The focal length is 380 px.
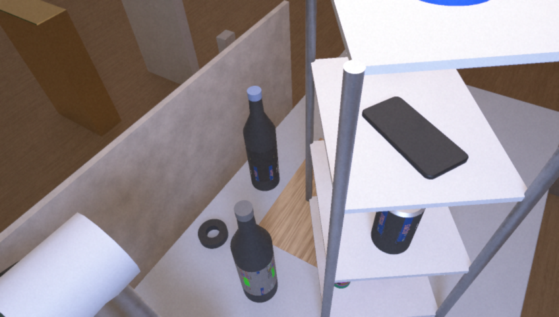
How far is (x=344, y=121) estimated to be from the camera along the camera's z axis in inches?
12.99

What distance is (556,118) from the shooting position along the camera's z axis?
110.2 centimetres

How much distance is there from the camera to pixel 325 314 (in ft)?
2.27

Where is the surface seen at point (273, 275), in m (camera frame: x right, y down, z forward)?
(-0.012, 0.228, 0.740)

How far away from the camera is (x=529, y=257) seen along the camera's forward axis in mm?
831

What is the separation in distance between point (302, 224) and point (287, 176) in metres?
0.16

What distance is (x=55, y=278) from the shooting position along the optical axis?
38.9 centimetres

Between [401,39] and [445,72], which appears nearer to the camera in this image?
[401,39]

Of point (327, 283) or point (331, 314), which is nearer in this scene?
point (327, 283)

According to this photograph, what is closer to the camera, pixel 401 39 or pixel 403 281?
pixel 401 39

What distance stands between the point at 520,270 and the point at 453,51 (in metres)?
0.71

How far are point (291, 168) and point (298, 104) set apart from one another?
0.26m

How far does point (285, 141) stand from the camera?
1098 mm

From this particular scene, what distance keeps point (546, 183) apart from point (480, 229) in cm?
51.6

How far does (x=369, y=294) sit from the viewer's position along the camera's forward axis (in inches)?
30.95

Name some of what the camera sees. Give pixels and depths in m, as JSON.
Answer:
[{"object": "phone", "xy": [414, 137], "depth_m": 0.507}, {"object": "bottle", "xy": [253, 255], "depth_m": 0.649}]

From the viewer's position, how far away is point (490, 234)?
2.861ft

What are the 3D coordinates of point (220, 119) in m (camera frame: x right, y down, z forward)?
(-0.204, -0.134, 1.308)
